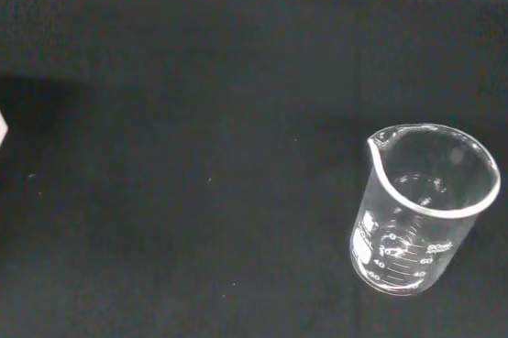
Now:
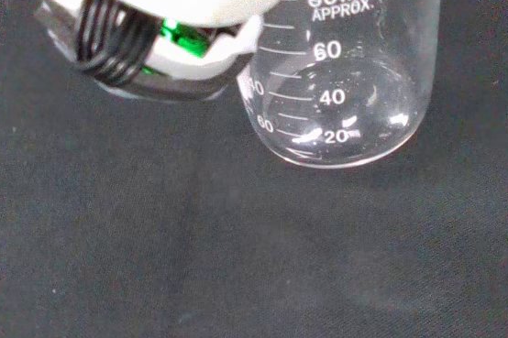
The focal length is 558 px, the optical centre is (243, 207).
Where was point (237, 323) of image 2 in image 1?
out of view
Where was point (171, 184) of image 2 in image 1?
[340, 325]
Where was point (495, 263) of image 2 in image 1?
out of view
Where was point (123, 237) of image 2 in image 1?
out of view
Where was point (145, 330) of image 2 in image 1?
out of view
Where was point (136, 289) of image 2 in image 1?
out of view
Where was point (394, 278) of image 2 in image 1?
out of view
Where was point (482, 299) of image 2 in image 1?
out of view
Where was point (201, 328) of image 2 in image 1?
out of view
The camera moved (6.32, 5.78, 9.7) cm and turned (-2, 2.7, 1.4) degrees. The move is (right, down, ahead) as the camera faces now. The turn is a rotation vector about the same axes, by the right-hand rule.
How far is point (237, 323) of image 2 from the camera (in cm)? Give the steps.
Match in image 1: out of view, so can't triangulate
Depth ~ 17.0 cm
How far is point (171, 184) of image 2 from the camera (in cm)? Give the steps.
Match in image 1: (340, 325)
Lens distortion: small
Corrected for the turn = (340, 325) rotated by (2, -2.7, -1.4) degrees = (315, 302)
Parallax in x = 315 - 171 = 144 px
Pixels from centre = 315 - 243 = 72 px
Depth = (focal length * move right - pixels from centre * move ahead) / parallax = (558 * 6.32 - 72 * 9.7) / 144 = (3526.56 - 698.4) / 144 = 2828.16 / 144 = 19.6 cm
